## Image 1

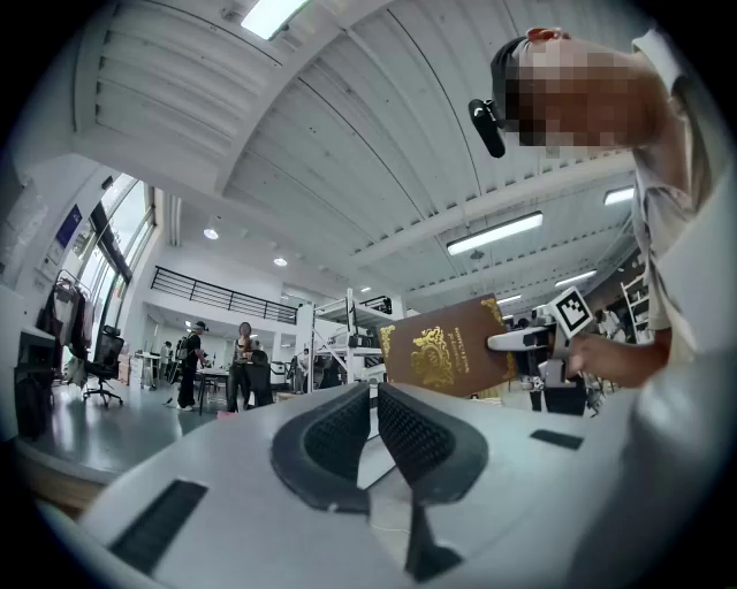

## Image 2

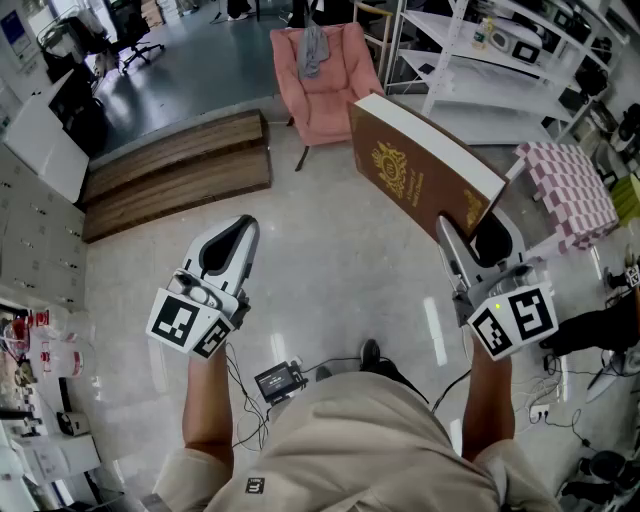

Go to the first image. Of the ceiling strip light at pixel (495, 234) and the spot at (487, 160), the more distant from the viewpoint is the ceiling strip light at pixel (495, 234).
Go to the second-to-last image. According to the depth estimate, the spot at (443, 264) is 3.02m from the camera.
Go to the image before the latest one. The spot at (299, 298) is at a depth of 8.51m.
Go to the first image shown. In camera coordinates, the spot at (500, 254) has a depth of 2.72m.
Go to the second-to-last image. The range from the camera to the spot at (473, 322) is 0.28m.
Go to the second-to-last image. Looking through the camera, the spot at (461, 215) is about 1.75m away.
